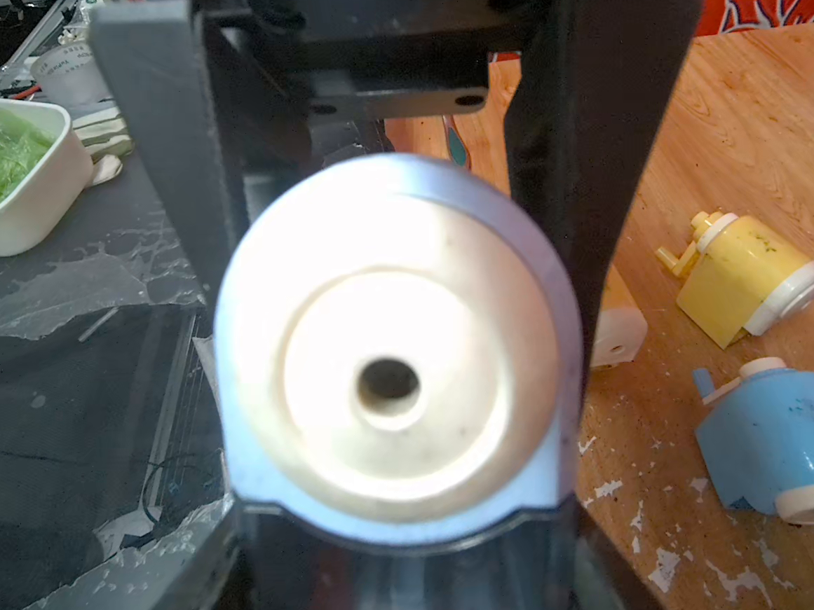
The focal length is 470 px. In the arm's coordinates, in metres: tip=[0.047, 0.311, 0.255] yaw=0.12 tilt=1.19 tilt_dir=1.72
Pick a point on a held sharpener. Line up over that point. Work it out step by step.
Held sharpener: at (392, 346)
Where the gripper would land: (409, 522)
Error right in the picture ≈ 0.001 m
Error up in the picture ≈ 0.006 m
Picture right, in the arm's axes = (cos(yaw), sin(yaw)) = (cos(0.12), sin(0.12)) = (0.993, 0.120)
Picture up, in the arm's axes = (-sin(yaw), cos(yaw)) = (-0.120, 0.993)
Move = error right × picture right + error up × picture up = 0.001 × (0.993, 0.120) + 0.006 × (-0.120, 0.993) = (0.000, 0.006) m
Goal = tip + move = (0.047, 0.311) + (0.000, 0.006) = (0.047, 0.317) m
Distance to move = √(0.000² + 0.006²) = 0.006 m
Lined up to begin with (within 0.02 m)? 0.006 < 0.02, so yes
